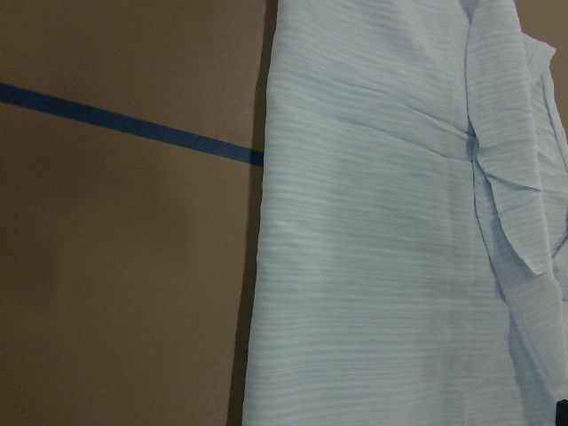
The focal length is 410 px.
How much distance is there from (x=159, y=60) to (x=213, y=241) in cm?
11.3

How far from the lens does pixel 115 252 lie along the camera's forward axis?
0.227 meters

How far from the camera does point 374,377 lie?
290mm

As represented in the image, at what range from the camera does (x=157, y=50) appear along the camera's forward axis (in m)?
0.246

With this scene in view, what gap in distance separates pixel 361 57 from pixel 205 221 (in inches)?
6.82

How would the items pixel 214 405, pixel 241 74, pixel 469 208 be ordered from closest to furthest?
pixel 214 405 < pixel 241 74 < pixel 469 208

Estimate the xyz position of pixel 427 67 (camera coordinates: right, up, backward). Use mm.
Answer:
(117, 121, -337)

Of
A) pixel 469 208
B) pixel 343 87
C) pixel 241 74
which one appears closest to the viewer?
pixel 241 74

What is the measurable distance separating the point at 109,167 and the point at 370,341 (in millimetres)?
206

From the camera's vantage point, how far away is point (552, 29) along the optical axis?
414mm

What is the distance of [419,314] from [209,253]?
169mm

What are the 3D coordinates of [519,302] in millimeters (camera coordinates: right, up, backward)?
(203, -75, -355)

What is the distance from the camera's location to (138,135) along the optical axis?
9.32 inches

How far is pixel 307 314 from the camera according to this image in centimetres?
27.3

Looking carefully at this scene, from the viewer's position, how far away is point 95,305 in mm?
221

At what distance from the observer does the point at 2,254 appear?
0.673 ft

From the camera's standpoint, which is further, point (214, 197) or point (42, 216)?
point (214, 197)

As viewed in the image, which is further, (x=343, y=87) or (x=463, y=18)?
(x=463, y=18)

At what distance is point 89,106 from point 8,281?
0.330 ft

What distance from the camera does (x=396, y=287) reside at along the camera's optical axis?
0.306 m

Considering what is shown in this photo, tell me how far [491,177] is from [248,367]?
259mm

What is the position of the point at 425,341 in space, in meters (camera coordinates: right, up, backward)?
(0.107, -0.095, -0.312)

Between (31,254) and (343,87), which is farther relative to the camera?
(343,87)
